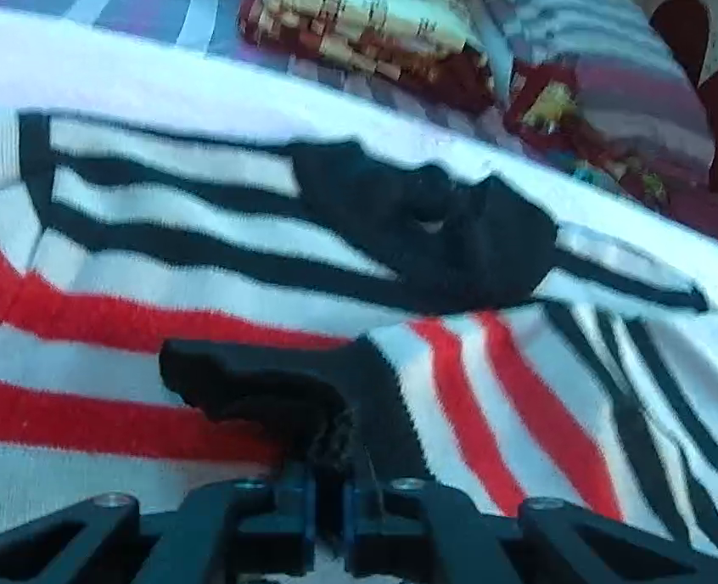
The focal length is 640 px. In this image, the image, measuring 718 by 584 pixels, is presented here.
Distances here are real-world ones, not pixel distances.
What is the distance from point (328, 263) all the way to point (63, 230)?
10.1cm

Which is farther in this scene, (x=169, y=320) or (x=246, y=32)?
(x=246, y=32)

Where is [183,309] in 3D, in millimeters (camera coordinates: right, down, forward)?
(-56, 5, 196)

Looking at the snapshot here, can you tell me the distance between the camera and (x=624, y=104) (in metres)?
1.204

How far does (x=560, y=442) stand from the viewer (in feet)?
0.737

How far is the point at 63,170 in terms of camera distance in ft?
0.704

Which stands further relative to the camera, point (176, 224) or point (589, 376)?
point (589, 376)

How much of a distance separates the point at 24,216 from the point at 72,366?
0.066 metres

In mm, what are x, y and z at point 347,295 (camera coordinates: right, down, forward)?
(-4, 1, 234)

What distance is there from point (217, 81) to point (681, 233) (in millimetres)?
366

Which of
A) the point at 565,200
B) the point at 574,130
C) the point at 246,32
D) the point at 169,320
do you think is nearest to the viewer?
the point at 169,320

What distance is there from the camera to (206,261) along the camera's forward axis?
21.3 cm

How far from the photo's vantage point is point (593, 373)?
259 millimetres

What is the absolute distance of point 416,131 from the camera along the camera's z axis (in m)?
0.363

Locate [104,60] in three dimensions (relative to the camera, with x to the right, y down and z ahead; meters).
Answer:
(-0.131, -0.122, 0.292)

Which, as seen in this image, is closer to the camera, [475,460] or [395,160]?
[475,460]

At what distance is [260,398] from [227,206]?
109 mm

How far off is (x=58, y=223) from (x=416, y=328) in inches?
5.22

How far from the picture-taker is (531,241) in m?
0.319

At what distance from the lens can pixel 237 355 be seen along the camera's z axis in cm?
15.9

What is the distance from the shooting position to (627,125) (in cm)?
121.1

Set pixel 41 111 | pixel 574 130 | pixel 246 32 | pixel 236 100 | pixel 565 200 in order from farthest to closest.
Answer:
pixel 574 130 > pixel 246 32 > pixel 565 200 > pixel 236 100 > pixel 41 111

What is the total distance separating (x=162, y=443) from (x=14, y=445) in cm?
4.0
